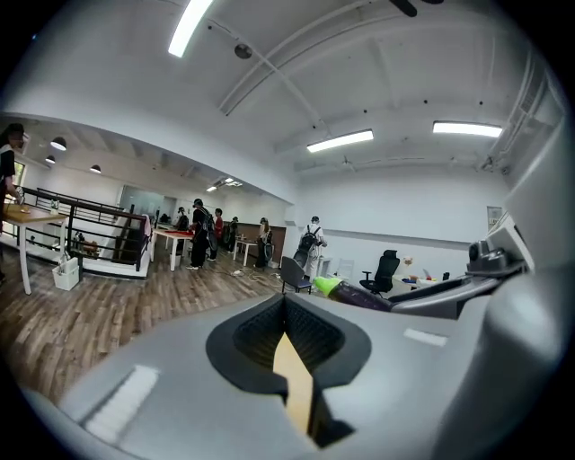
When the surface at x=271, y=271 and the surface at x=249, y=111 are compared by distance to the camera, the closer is the surface at x=249, y=111.
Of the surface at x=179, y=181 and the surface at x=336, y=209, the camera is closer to the surface at x=336, y=209.
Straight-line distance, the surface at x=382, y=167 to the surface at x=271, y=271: 4.34 meters.
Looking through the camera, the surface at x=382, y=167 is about 2.86 meters away.
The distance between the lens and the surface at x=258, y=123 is 2.72 meters.
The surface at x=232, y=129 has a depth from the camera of 2.54 meters.
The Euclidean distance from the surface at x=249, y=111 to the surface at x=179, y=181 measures 4.70 meters.
